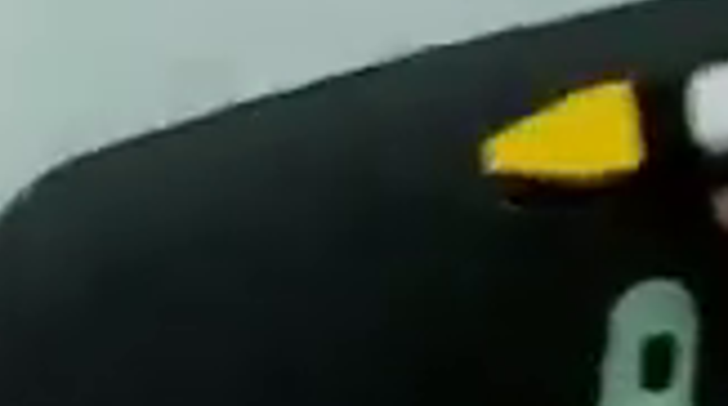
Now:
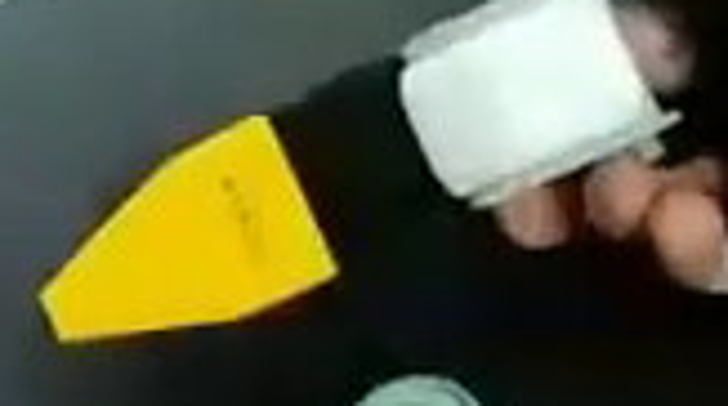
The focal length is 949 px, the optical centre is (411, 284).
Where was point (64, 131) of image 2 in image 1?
[432, 164]
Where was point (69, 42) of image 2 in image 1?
[434, 105]
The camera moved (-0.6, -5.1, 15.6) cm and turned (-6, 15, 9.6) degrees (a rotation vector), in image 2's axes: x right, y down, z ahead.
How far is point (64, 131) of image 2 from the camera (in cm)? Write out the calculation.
Match in image 1: (432, 164)
Lens distortion: too large to triangulate
Depth by eye: about 33.9 cm
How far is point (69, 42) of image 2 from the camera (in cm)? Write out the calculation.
Match in image 1: (434, 105)
Lens distortion: too large to triangulate
Depth by eye: about 39.1 cm
